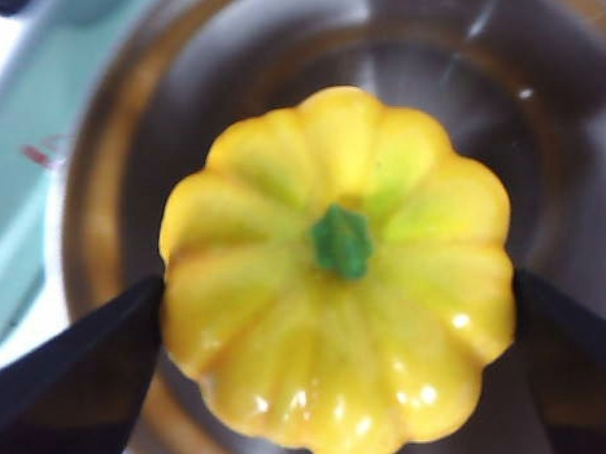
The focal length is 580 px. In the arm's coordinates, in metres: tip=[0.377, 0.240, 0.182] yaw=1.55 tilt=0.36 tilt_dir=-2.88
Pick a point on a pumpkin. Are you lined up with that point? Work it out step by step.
Pumpkin: pixel (339, 278)
Where the gripper would land: (340, 292)
Offset right in the picture: about 0.002 m
Offset up in the picture: about 0.008 m
Picture right, in the arm's axes = (cos(yaw), sin(yaw)) = (cos(1.55), sin(1.55)) = (0.021, 1.000)
Picture up, in the arm's axes = (-sin(yaw), cos(yaw)) = (-1.000, 0.021)
Move = offset right * picture right + offset up * picture up = 0.002 * (0.021, 1.000) + 0.008 * (-1.000, 0.021) = (-0.008, 0.002) m
New position = tip + move = (0.377, 0.240) + (-0.008, 0.002) = (0.369, 0.242) m
Length of the move = sqrt((-0.008)^2 + 0.002^2) = 0.008 m
Lined up (within 0.02 m)? 0.008 < 0.02, so yes
